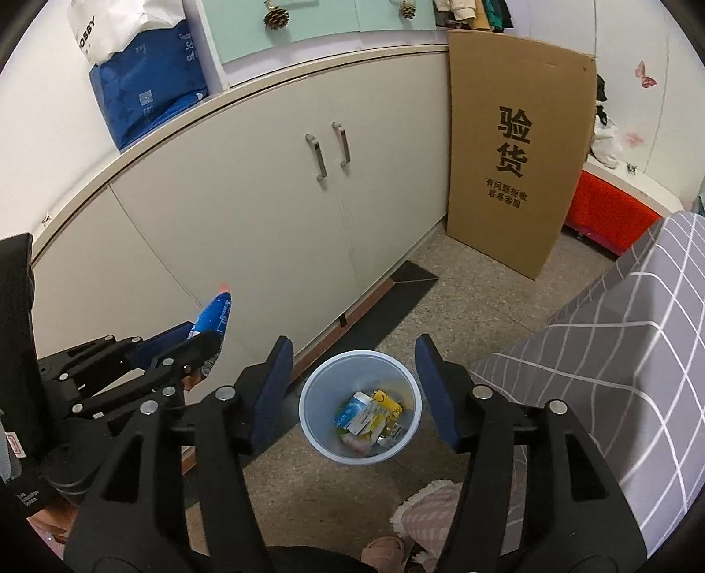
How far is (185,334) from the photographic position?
15.5cm

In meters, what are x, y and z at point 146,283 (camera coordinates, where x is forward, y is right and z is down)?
(0.358, -0.347, 0.020)

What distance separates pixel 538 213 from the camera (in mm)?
721

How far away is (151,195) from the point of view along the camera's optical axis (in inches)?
12.17

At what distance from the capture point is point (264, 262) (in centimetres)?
53.9

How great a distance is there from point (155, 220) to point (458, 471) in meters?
0.873

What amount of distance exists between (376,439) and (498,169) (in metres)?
0.870

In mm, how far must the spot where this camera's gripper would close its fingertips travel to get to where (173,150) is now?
381

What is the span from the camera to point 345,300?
2.733ft

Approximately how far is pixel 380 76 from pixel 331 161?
0.776 feet

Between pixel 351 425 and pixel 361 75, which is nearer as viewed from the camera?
pixel 361 75

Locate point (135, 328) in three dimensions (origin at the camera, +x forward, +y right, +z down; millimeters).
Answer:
(365, -396, 103)

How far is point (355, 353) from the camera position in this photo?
559mm

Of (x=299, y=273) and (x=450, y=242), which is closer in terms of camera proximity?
(x=299, y=273)

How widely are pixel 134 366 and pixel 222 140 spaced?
1.184 ft

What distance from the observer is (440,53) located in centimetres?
57.7

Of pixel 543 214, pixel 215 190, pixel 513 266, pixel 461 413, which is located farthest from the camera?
pixel 513 266

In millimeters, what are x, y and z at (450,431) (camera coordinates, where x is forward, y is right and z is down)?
(68, 29, 48)

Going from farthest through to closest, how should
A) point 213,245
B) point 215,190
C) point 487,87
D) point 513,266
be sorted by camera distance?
point 513,266, point 487,87, point 213,245, point 215,190

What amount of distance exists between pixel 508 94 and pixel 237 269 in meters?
0.811

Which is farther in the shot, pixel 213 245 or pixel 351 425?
pixel 351 425

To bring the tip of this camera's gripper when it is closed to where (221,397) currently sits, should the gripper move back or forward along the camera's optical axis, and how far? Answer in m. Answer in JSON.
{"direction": "back", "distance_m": 0.059}

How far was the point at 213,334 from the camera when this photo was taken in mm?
152

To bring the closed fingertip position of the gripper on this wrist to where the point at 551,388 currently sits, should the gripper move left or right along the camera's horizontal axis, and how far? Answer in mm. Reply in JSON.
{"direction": "right", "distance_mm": 147}

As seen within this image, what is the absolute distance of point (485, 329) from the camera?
2.645 feet

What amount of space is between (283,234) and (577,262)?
116.5 centimetres

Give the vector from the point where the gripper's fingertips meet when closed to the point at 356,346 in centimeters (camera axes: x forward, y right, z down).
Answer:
(72.7, 0.7, 20.6)
